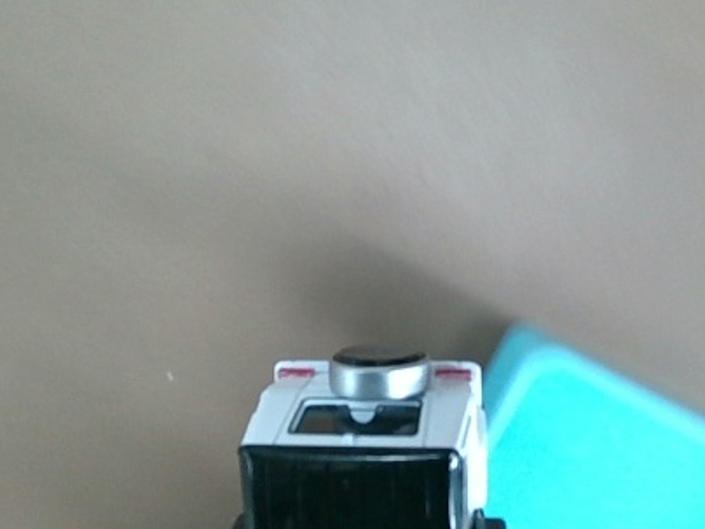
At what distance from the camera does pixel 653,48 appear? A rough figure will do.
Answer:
33 cm
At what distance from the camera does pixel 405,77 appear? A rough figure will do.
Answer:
34 cm
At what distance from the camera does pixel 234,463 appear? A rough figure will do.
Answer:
38 cm
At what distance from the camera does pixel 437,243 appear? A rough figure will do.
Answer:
35 cm
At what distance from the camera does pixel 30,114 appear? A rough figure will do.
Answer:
37 cm
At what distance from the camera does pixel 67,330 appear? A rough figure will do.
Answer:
38 cm
